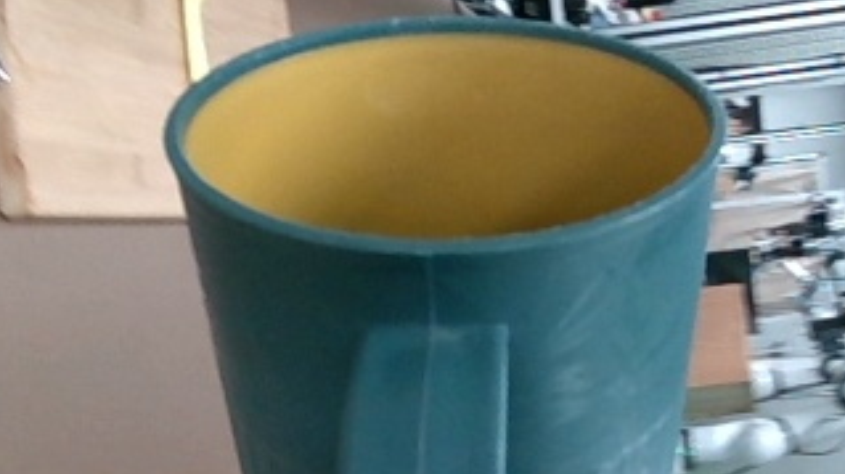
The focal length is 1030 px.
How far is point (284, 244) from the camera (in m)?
0.124
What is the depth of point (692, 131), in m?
0.170
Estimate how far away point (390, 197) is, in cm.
18.8
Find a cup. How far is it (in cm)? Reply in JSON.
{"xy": [446, 213], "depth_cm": 19.4}
